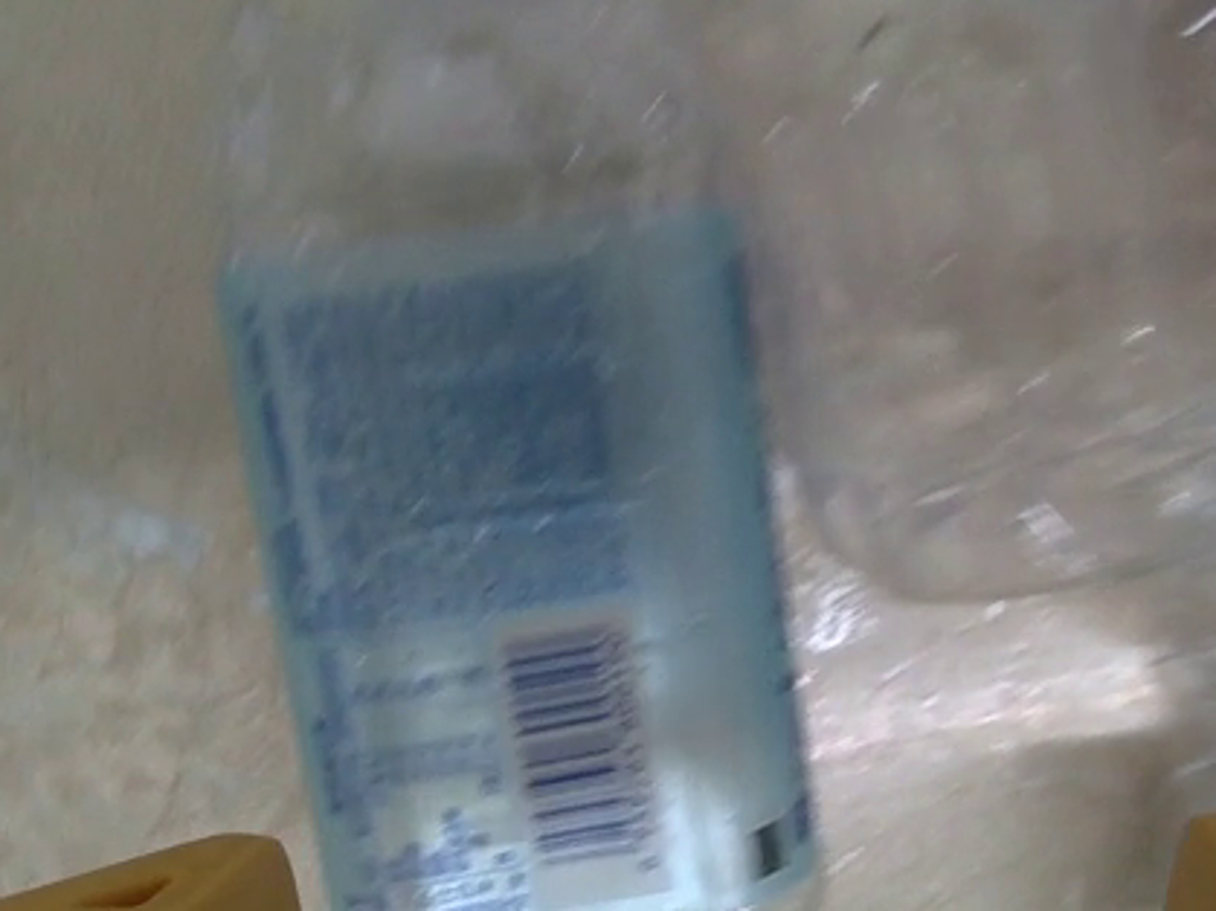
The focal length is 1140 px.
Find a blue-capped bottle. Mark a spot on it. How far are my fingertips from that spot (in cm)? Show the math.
Where the fingertips would meet: pixel (723, 875), depth ≈ 9.4 cm
Blue-capped bottle: pixel (489, 340), depth ≈ 10.8 cm
Ahead = object depth - fingertip depth = 10.8 - 9.4 = 1.4 cm
Right of the fingertips ≈ -2.2 cm
Down from the fingertips ≈ -4.6 cm
Total distance = √(ahead² + right² + down²) = √(1.4² + (-2.2)² + (-4.6)²) = 5.3 cm
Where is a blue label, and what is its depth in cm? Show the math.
Position in the image: (503, 425)
Opposite edges: (282, 622), (774, 558)
Span in the image = √((774 - 282)² + (622 - 558)²) = 496 px
Physical span ≈ 5.1 cm
Depth = focal length · physical span / span in the image = 1140 · 5.1 / 496 = 11.7 cm
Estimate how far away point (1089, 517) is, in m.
0.146
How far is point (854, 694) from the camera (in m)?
0.177
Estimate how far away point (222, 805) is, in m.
0.169
